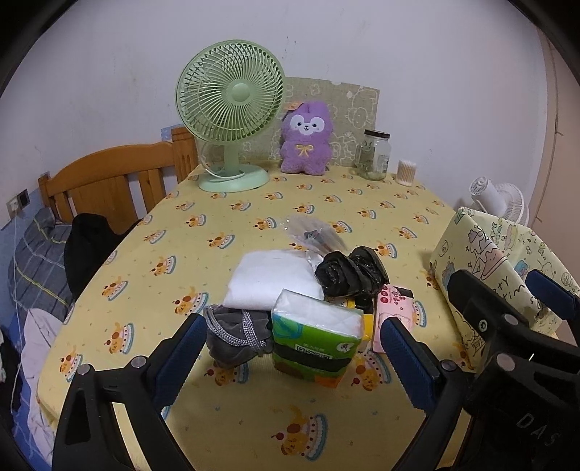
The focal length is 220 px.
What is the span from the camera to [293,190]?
1.550 ft

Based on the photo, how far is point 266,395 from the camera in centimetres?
14.3

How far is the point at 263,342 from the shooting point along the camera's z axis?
0.157 meters

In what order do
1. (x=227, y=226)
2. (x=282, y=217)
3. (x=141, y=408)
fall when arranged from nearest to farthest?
(x=141, y=408)
(x=227, y=226)
(x=282, y=217)

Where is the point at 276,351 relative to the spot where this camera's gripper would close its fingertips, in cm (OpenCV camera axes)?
(-1.1, 3.3, 1.4)

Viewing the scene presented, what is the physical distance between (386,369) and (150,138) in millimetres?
831

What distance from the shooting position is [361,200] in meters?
0.450

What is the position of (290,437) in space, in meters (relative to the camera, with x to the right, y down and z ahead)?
(-0.002, 0.128, 0.116)

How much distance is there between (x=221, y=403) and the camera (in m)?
0.134

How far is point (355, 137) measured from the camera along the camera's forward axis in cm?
61.4

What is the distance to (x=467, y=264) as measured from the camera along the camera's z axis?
7.25 inches

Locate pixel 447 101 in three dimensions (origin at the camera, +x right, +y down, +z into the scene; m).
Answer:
(0.544, -0.534, 0.501)

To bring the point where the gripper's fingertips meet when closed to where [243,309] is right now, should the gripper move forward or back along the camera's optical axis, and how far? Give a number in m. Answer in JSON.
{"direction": "forward", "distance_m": 0.021}

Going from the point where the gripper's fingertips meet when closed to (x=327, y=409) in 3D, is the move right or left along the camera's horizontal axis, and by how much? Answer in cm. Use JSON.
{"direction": "right", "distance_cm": 2.6}

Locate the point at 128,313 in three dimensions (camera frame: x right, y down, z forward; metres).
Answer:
(-0.177, 0.065, 0.188)

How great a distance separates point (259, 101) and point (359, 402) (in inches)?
18.23

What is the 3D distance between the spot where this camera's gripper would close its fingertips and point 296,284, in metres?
0.031

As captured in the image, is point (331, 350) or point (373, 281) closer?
point (331, 350)

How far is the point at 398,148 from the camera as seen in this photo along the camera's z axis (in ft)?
2.058

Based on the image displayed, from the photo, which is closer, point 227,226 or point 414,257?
point 414,257

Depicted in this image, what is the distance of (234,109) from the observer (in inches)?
12.82

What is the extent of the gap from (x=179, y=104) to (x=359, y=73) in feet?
1.726

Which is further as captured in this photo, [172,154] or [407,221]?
[172,154]

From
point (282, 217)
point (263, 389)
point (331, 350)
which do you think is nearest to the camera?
point (331, 350)

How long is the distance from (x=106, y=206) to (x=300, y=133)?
787 mm

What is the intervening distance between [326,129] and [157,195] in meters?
0.593

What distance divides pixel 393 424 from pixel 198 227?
0.356 meters
